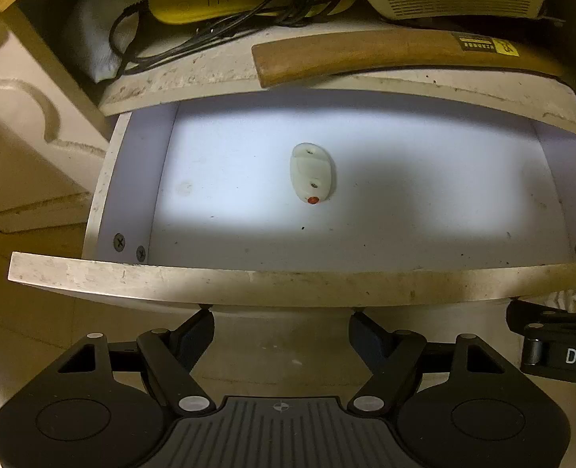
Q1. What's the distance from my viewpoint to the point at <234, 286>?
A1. The camera is 4.1 inches from the point at <234, 286>.

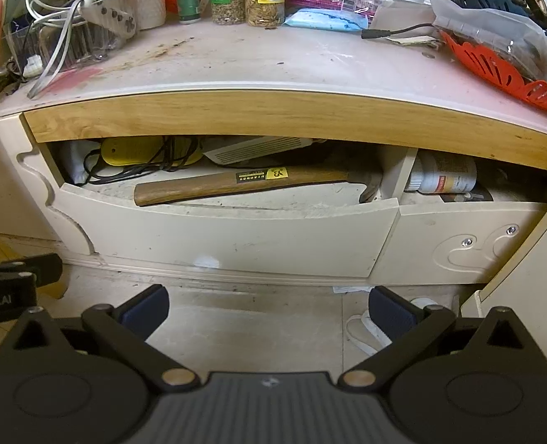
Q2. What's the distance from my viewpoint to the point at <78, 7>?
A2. The camera is 9.3 inches from the point at <78, 7>.

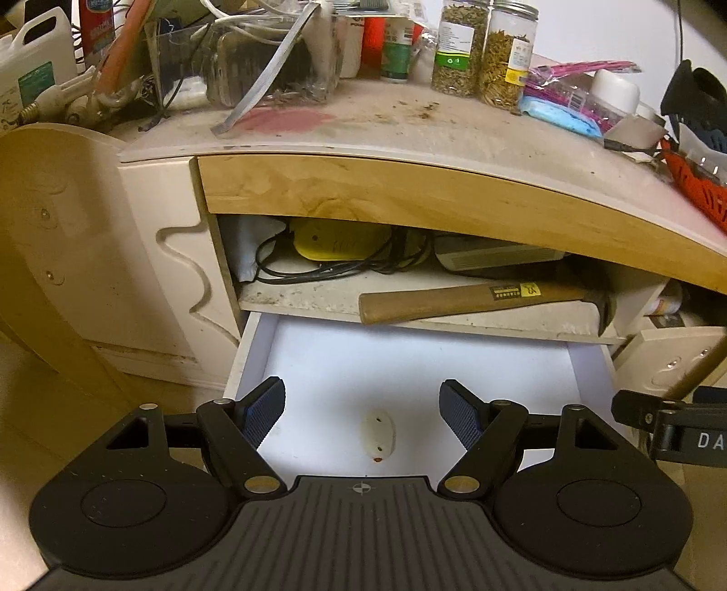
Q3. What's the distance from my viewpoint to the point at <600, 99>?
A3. The camera is 13.0 inches from the point at <600, 99>.

